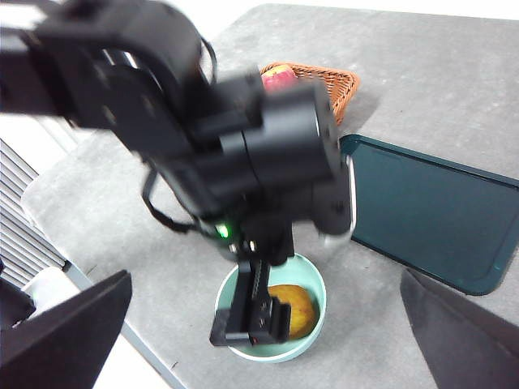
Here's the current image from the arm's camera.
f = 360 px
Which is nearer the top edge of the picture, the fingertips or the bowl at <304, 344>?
the fingertips

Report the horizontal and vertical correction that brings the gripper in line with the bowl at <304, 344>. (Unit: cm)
right: 3.7 cm, then down: 19.4 cm

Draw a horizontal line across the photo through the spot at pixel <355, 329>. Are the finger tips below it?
no

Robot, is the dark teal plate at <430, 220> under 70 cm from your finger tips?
yes

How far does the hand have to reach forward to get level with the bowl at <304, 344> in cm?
17.5 cm

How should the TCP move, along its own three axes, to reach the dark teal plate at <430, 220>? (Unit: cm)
right: 19.8 cm, then down: 11.9 cm, then forward: 29.8 cm

